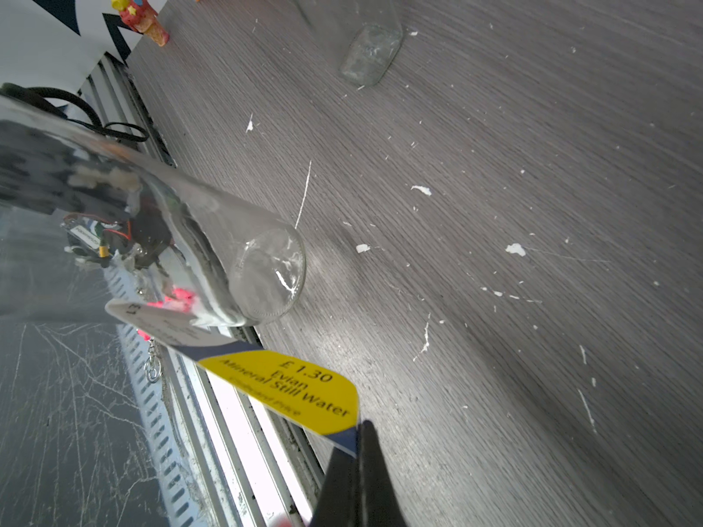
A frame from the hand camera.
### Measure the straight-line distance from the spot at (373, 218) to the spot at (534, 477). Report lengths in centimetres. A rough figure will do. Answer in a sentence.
The 3D distance between the spot at (373, 218) and the spot at (534, 477) comes to 18 centimetres.

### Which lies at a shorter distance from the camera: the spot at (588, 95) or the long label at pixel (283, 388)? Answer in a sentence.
In the comparison between the spot at (588, 95) and the long label at pixel (283, 388), the closer to the camera is the long label at pixel (283, 388).

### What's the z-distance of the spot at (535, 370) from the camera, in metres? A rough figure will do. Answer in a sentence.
Seen from the camera, the spot at (535, 370) lies at a depth of 0.16 metres.

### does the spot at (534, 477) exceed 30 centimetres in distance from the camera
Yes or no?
No

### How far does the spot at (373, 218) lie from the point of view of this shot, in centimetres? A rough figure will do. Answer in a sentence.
Seen from the camera, the spot at (373, 218) lies at a depth of 23 centimetres.

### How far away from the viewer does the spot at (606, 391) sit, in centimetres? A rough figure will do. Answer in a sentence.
The distance from the camera to the spot at (606, 391) is 15 centimetres.

